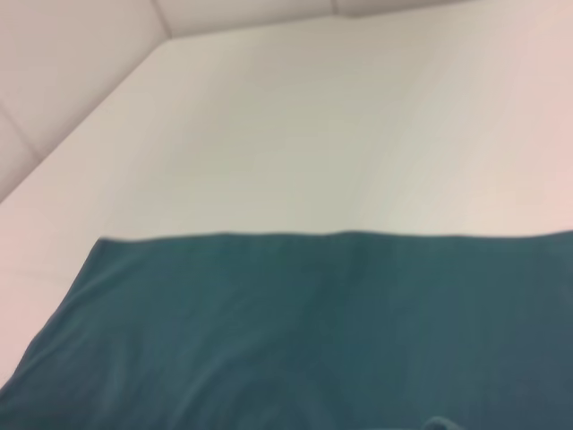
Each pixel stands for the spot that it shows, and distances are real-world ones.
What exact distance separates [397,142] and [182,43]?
0.60 metres

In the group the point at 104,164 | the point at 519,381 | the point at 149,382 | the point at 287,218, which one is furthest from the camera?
the point at 104,164

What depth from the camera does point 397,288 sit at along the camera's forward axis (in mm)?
465

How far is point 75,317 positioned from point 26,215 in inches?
11.07

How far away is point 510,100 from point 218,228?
0.35 m

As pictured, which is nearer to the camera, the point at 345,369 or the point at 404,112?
the point at 345,369

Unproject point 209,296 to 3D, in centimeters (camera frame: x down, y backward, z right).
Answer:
(7.9, -53.5, -8.1)

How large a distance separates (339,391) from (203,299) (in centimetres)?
18.1

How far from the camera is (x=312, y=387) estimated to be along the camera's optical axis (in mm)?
422

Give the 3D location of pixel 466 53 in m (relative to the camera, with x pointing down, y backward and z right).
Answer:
(-0.206, -0.692, 0.220)

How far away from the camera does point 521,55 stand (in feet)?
2.13

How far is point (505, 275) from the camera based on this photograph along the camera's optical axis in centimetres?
43.8

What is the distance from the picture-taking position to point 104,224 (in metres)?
0.71

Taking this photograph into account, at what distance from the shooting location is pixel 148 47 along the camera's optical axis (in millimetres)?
1073

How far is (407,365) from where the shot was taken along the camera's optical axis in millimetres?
409

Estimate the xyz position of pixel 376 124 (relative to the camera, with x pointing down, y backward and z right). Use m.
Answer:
(-0.109, -0.650, 0.101)

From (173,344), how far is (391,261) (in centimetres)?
21.6

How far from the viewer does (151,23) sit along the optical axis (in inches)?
42.18

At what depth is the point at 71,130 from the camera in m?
0.95

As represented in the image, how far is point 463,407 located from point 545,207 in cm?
20.0

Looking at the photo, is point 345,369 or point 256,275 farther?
point 256,275

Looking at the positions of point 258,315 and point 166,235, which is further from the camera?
point 166,235

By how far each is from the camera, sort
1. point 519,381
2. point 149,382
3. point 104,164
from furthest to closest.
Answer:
point 104,164, point 149,382, point 519,381
